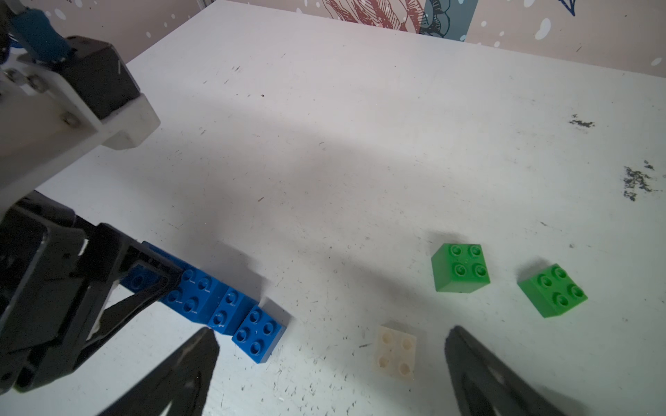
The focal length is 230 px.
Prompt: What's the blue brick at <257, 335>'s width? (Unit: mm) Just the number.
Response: 34

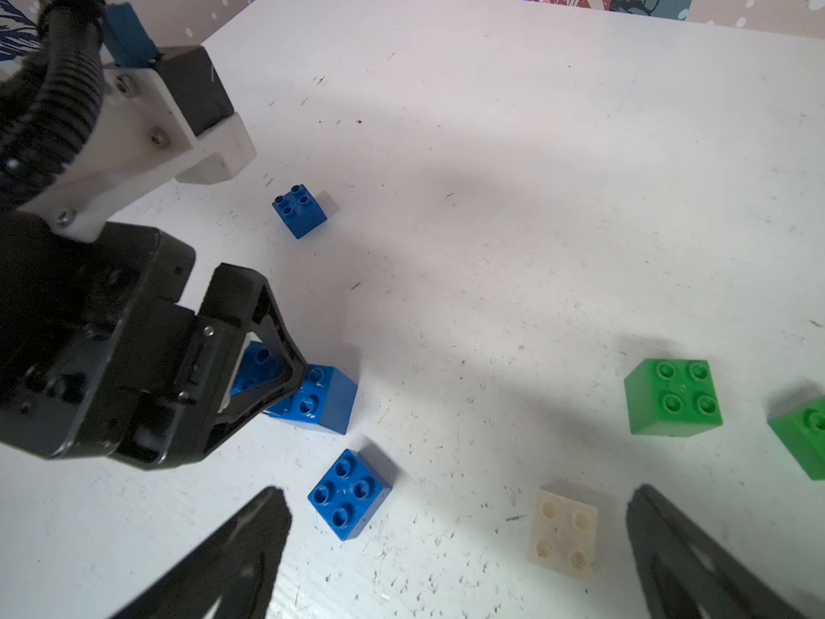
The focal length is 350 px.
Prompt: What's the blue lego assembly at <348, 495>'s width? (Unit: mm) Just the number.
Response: 35

